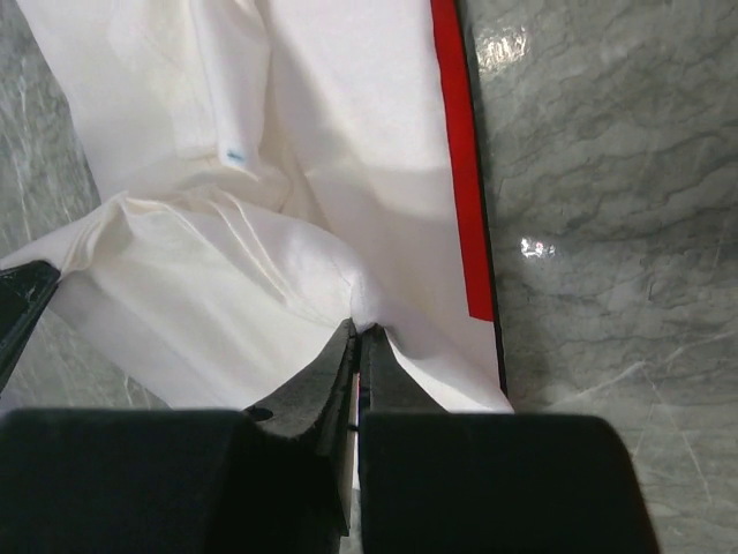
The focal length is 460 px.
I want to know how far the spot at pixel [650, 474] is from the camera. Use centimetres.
19.1 centimetres from the camera.

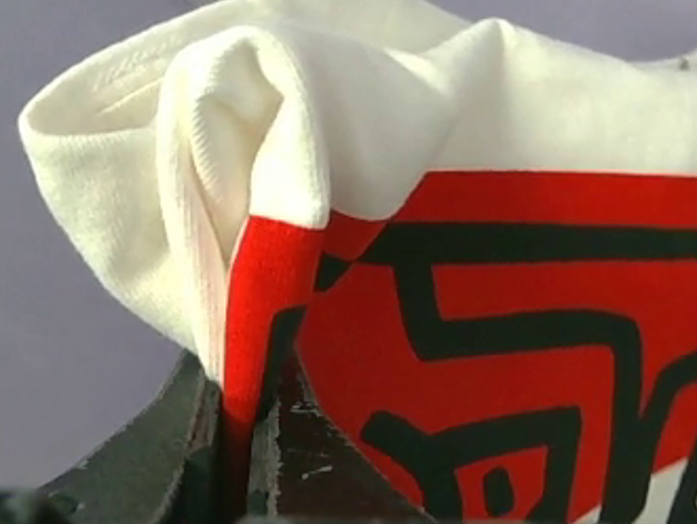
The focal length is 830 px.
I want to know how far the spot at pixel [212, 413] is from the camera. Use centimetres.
10.5 centimetres from the camera.

